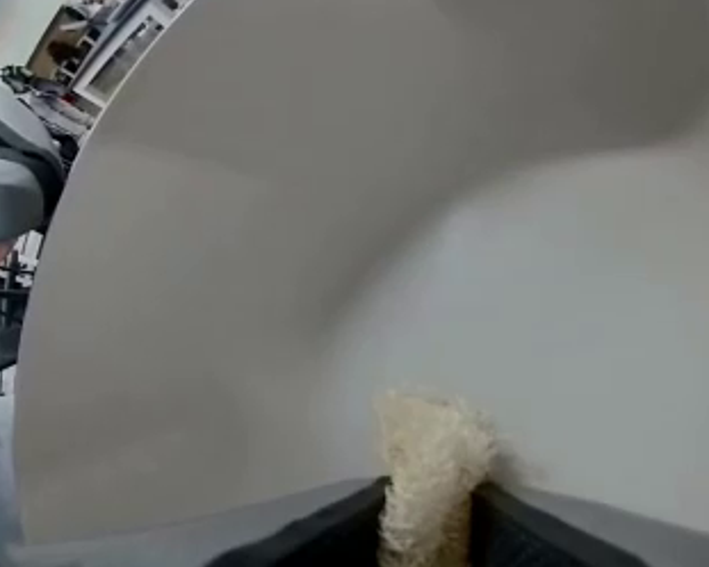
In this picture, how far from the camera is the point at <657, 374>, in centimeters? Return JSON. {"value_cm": 7.6}
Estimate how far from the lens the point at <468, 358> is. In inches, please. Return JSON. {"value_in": 4.4}
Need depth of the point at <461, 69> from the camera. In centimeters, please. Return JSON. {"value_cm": 11.6}
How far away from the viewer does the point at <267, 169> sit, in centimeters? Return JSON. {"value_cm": 13.3}
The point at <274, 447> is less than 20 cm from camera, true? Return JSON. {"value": true}
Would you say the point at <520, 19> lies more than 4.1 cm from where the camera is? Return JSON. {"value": true}
